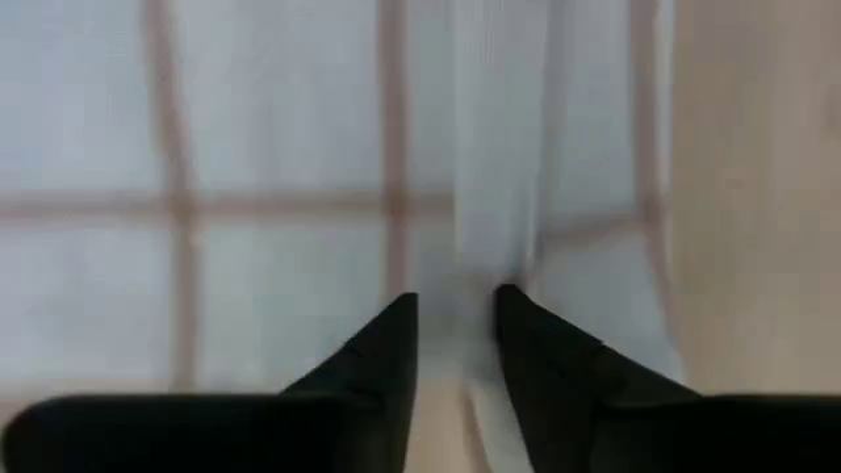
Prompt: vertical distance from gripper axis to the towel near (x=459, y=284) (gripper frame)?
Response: up 0.2cm

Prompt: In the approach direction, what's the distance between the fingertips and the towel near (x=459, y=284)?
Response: approximately 1.3cm

